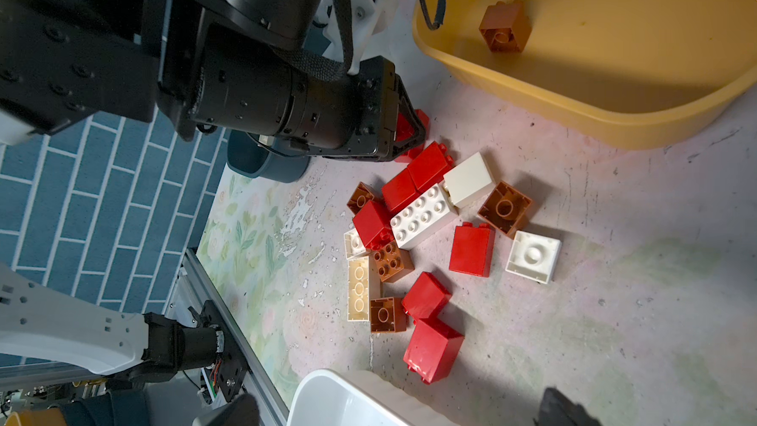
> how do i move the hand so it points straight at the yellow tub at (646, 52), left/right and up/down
right: 184 mm, up: 108 mm
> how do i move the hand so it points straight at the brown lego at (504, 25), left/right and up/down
right: 94 mm, up: 129 mm
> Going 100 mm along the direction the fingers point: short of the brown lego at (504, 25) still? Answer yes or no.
yes
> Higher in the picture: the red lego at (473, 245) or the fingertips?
the red lego at (473, 245)
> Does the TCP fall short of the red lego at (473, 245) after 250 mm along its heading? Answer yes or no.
no
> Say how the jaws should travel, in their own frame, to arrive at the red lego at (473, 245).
right: 71 mm, down: 28 mm, forward: 158 mm
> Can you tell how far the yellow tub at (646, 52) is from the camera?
approximately 207 mm
